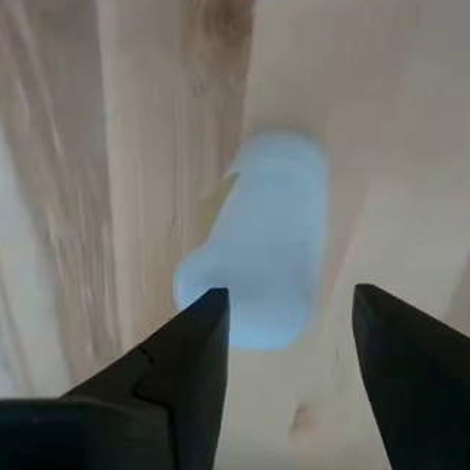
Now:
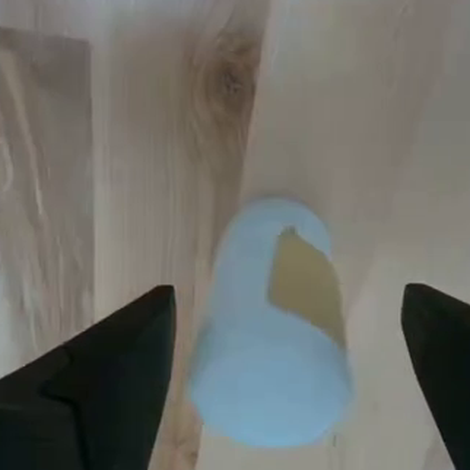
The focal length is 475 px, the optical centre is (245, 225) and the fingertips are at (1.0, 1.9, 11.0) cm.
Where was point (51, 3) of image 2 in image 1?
out of view
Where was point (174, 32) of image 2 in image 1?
out of view
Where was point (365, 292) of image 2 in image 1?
[359, 218]
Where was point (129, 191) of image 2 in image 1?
[139, 128]
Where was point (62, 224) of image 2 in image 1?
[79, 162]
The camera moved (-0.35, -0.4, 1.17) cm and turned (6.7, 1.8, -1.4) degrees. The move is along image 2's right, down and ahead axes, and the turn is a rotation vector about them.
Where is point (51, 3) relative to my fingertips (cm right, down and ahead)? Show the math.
In image 1: out of view, so can't triangulate
Depth: about 11.9 cm
Right of the camera = (x - centre x) * depth / focal length = (51 - 245) * 11.9 / 475 = -4.9 cm
Down from the camera = (y - centre y) * depth / focal length = (3 - 225) * 11.9 / 475 = -5.6 cm
Offset = (right, down, depth) - fingertips = (-4.9, -5.6, 11.9) - (1.0, 1.9, 11.0) = (-5.9, -7.5, 0.9) cm
Between the fingers? no
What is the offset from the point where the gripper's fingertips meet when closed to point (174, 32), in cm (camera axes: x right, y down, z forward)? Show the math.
In image 1: out of view, so can't triangulate
Depth: about 12.0 cm
Right of the camera = (x - centre x) * depth / focal length = (174 - 245) * 12.0 / 475 = -1.8 cm
Down from the camera = (y - centre y) * depth / focal length = (32 - 225) * 12.0 / 475 = -4.9 cm
Offset = (right, down, depth) - fingertips = (-1.8, -4.9, 12.0) - (1.0, 1.9, 11.0) = (-2.8, -6.8, 1.0) cm
Between the fingers? no
